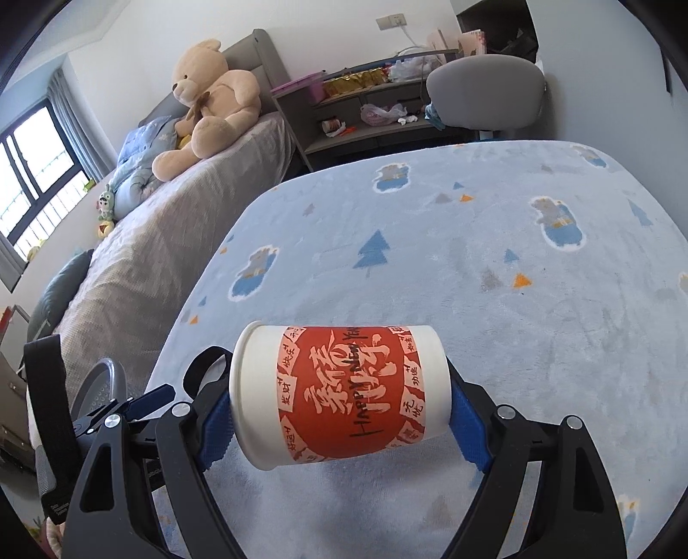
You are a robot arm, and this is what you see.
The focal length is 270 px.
Q1. Where along the depth axis is the surface at [244, 177], counting from the camera? In cm, please.
A1. 98.5 cm.

Q2. Where along the depth axis is the surface at [250, 191], counting from the camera? In cm, please.
A2. 101.9 cm.

Q3. Where along the depth axis is the surface at [216, 221], counting from the camera? In cm, please.
A3. 84.5 cm.

Q4. Where along the depth axis is the surface at [499, 481], counting from the camera? In cm, please.
A4. 4.3 cm.

Q5. Where along the depth axis is the surface at [517, 152], counting from the camera? In cm, please.
A5. 29.9 cm.

Q6. Where along the depth axis is the surface at [320, 465], counting from the camera? In cm, please.
A6. 14.3 cm.

